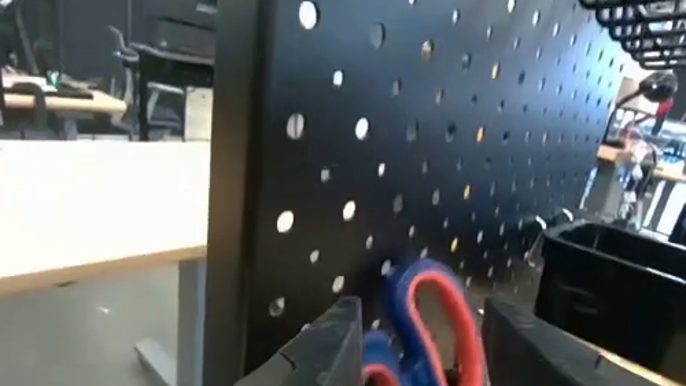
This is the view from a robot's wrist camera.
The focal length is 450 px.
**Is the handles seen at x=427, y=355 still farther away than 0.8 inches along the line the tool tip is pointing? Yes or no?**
Yes

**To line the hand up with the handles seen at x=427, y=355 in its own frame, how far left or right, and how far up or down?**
Right: 0.1 inches, then down: 1.6 inches

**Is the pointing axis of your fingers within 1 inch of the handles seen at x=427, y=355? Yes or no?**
No

